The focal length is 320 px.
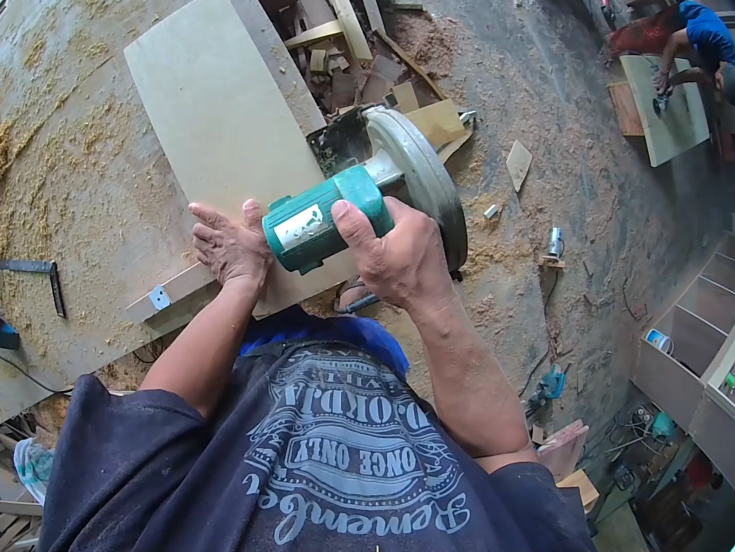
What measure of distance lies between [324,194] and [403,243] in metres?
0.134

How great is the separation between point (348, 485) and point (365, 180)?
259 millimetres

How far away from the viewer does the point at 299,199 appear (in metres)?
0.362

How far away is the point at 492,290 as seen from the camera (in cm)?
140.3

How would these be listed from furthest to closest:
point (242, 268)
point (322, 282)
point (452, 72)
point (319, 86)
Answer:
1. point (452, 72)
2. point (319, 86)
3. point (322, 282)
4. point (242, 268)

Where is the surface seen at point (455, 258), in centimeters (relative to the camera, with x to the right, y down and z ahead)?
(10.0, -2.0, 35.2)

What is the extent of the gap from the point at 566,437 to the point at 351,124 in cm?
231.1

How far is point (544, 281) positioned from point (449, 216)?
1.565 metres

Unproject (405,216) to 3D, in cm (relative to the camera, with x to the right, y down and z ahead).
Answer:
(3.4, -5.3, 28.0)

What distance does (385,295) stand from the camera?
275 millimetres

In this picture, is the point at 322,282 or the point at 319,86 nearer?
the point at 322,282

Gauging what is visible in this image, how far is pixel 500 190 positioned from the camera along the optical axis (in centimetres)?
128.3

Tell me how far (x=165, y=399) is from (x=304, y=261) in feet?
0.720

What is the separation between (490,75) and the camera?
127.6 centimetres

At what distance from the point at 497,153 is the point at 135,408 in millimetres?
1458

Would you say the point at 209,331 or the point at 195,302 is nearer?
the point at 209,331

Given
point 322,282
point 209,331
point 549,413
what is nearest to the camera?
point 209,331

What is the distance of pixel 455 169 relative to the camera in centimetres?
123.4

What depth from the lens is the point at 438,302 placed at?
0.274 meters

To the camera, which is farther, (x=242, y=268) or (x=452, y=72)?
(x=452, y=72)

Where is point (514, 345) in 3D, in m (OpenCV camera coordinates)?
(0.797, 0.364, 1.552)

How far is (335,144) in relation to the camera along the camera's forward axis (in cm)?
43.5

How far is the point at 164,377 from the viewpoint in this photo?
239 millimetres
